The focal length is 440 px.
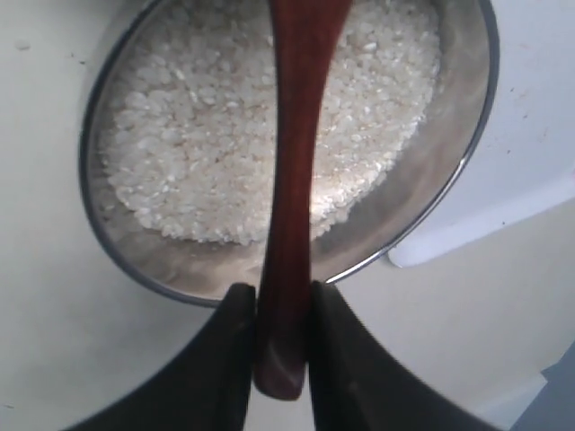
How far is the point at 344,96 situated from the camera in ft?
0.557

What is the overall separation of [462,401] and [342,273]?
0.548m

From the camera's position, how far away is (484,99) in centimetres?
15.8

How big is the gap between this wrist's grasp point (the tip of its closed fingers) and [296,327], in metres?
0.013

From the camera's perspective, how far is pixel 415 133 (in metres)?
0.188

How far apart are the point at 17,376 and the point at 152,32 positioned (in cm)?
22.7

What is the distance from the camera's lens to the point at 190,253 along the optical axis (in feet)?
0.585

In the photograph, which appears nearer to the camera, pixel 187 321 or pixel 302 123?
pixel 302 123

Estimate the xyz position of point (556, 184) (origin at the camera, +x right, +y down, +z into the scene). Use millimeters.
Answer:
(207, -9, 343)

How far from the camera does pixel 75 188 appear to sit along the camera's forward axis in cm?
19.0

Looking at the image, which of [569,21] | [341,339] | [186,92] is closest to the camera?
[341,339]

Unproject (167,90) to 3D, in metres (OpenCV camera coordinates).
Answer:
(-0.035, -0.031, 0.130)

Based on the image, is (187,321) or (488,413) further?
(488,413)

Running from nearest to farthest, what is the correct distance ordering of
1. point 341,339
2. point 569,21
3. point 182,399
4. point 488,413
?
1. point 182,399
2. point 341,339
3. point 569,21
4. point 488,413

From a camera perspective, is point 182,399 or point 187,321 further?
point 187,321

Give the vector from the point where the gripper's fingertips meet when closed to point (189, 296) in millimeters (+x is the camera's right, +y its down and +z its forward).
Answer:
(-34, 4, 39)

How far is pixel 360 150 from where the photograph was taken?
0.185 meters

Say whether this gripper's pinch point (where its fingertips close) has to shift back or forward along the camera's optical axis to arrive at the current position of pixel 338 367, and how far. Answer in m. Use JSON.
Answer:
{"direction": "back", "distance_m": 0.043}

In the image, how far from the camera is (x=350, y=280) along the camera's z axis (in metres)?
0.321

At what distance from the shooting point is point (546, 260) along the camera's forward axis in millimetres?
435

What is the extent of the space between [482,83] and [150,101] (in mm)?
112

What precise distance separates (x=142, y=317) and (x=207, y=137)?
0.491 feet

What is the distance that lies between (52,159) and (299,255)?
125mm

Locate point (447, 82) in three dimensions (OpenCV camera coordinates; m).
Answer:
(0.061, -0.044, 0.169)

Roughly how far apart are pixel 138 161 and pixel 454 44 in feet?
0.377

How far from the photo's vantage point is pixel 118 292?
23.8cm

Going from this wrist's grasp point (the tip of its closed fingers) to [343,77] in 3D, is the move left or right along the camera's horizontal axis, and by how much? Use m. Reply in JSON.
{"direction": "right", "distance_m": 0.022}
